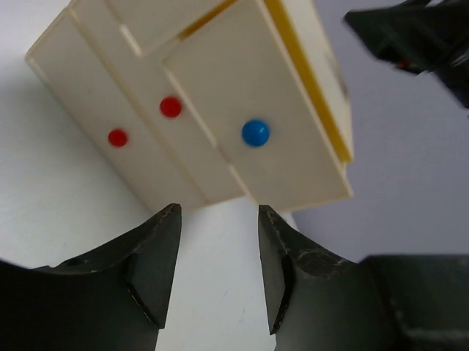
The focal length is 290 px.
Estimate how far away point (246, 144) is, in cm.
20.0
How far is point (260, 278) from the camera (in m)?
0.521
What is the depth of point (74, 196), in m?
0.283
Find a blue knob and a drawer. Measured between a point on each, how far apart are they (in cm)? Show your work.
Blue knob: at (256, 131), depth ~ 19.2 cm
Drawer: at (231, 69), depth ~ 18.2 cm
Gap across the image ~ 4.1 cm
Depth gap = 19.2 - 18.2 = 1.0 cm
Total distance = sqrt(gap across the image**2 + depth gap**2) = sqrt(4.1**2 + 1.0**2) = 4.2 cm
